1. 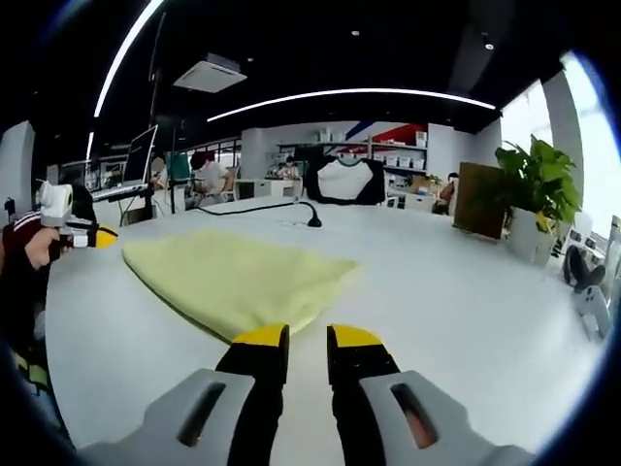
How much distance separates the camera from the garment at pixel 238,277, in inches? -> 9.8 inches from the camera.
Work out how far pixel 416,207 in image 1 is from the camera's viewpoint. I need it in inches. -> Looks like 98.5 inches.
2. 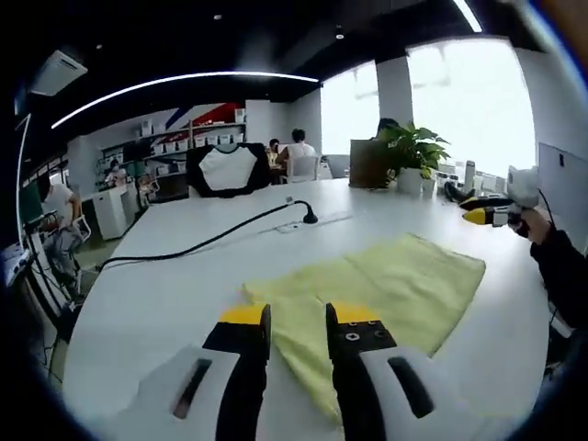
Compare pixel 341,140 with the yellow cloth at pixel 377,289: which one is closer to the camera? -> The closer one is the yellow cloth at pixel 377,289.
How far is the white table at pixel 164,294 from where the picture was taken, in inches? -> I'd say 8.7 inches.
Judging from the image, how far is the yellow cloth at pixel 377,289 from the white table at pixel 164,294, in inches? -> Roughly 12.1 inches in a straight line.
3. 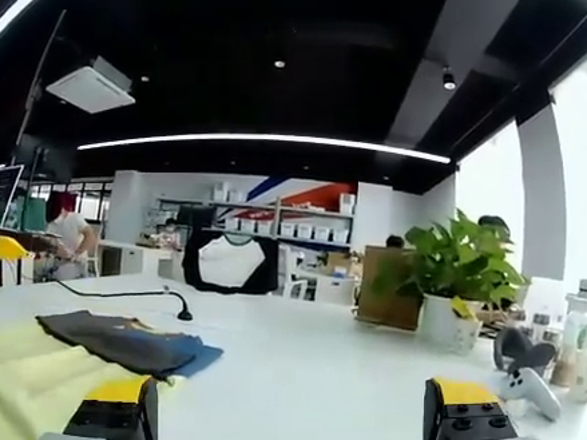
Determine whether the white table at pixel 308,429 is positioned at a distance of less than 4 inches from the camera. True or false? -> false
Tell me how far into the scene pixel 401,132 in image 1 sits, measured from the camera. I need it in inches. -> 173.8 inches from the camera.
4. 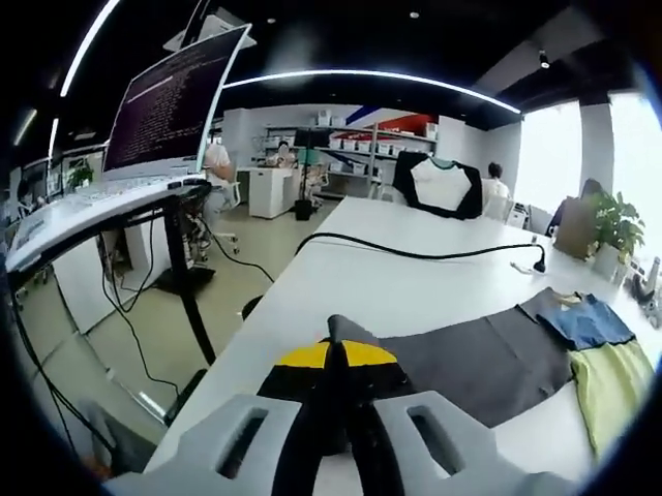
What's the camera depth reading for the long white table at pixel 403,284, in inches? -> It's roughly 10.7 inches from the lens.
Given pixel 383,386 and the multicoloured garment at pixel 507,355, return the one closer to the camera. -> Pixel 383,386 is closer to the camera.
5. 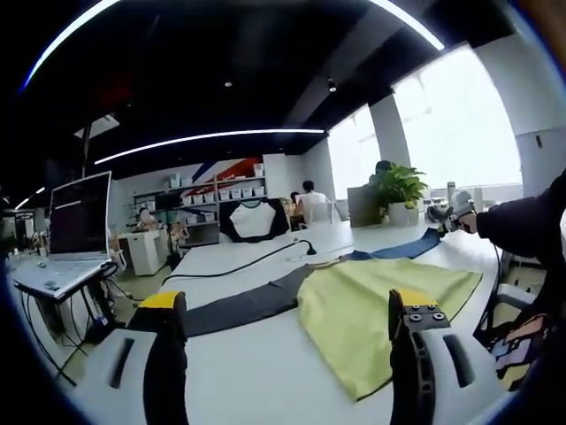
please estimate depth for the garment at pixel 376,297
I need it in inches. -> It's 11.5 inches away.
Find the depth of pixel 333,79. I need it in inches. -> The camera is 91.3 inches from pixel 333,79.
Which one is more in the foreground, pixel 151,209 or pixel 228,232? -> pixel 228,232
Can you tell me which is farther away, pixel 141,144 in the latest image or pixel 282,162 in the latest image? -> That would be pixel 282,162 in the latest image.
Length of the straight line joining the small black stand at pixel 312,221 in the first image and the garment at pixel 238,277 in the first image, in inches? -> 12.2 inches
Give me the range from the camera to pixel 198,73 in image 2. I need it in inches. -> 92.7 inches.
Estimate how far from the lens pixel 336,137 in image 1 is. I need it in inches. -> Pixel 336,137 in image 1 sits about 205.2 inches away.
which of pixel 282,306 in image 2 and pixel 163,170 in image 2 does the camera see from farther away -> Pixel 163,170 in image 2 is the farther one.
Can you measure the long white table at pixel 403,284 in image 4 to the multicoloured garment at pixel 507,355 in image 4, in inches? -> Approximately 6.4 inches.
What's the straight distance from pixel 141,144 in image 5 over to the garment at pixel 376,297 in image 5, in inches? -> I'd say 206.8 inches.
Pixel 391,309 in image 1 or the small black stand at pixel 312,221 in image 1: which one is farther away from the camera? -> I think the small black stand at pixel 312,221 in image 1.
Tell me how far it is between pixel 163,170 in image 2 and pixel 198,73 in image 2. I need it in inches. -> Looks like 102.8 inches.
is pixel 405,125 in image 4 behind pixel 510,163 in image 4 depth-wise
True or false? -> true
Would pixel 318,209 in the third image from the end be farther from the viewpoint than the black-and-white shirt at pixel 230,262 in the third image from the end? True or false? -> true
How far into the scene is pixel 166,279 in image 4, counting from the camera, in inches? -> Pixel 166,279 in image 4 sits about 52.1 inches away.
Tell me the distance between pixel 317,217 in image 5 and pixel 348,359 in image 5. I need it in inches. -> Around 114.8 inches.
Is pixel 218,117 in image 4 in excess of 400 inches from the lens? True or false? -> false
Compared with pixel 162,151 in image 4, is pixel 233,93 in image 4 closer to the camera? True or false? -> false
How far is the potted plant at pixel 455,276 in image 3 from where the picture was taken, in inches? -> I'd estimate 23.4 inches.
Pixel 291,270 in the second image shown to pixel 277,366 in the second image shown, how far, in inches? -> ~6.5 inches
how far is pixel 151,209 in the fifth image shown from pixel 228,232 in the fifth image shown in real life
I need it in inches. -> That's roughly 190.4 inches.
